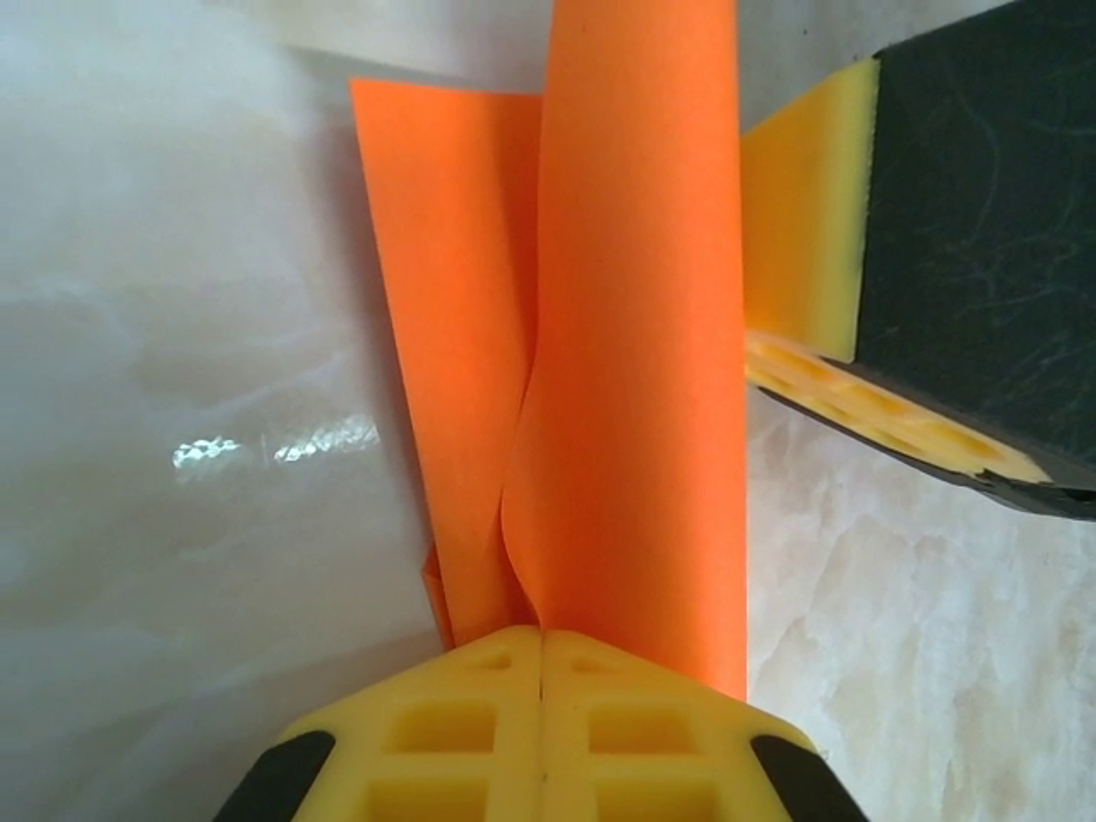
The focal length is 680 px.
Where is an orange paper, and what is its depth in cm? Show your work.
Position in the image: (557, 230)
Opposite edges: (399, 353), (739, 345)
Apparent span = √((739 − 399)² + (353 − 345)²) = 340 px
Real span ≈ 4.1 cm
Depth = focal length × real span ÷ apparent span = 680 × 4.1 ÷ 340 = 8.2 cm
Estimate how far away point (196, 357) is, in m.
0.072
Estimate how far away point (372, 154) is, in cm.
8.0
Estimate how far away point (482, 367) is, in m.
0.085
